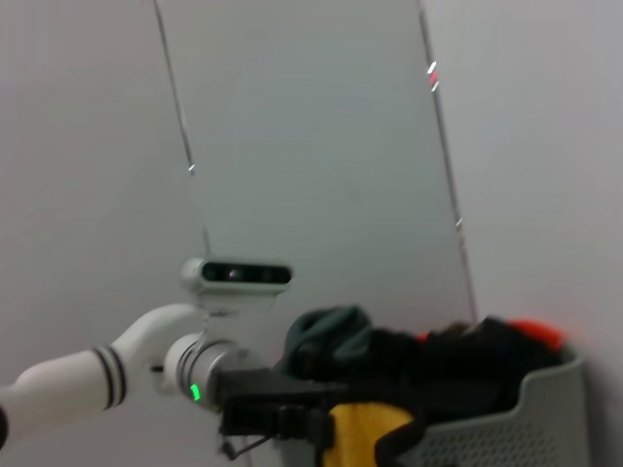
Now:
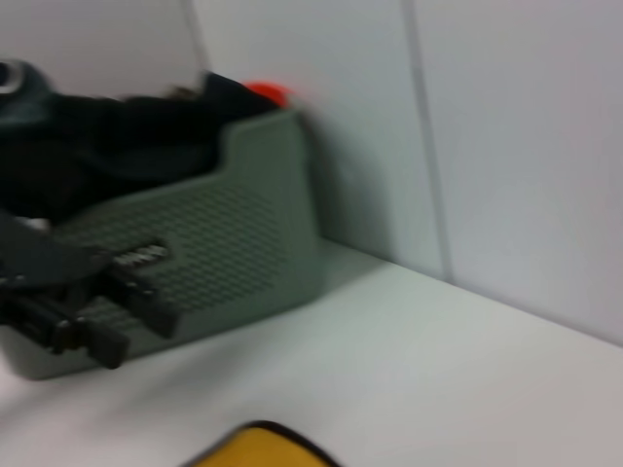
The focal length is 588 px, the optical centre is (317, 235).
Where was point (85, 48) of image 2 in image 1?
[377, 286]
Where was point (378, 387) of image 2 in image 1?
out of view
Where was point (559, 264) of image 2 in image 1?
out of view
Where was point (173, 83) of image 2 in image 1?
[440, 313]
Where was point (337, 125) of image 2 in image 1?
[607, 369]
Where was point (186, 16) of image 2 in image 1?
[455, 260]
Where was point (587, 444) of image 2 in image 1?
out of view
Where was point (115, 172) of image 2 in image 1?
[428, 404]
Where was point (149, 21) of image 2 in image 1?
[426, 265]
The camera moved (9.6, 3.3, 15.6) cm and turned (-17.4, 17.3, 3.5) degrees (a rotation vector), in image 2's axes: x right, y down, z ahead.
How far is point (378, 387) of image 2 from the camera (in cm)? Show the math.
Same point in image 1: out of view, so can't triangulate
Estimated depth ≈ 46.2 cm
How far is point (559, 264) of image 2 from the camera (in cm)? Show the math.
Same point in image 1: out of view, so can't triangulate
Estimated depth ≈ 47.5 cm
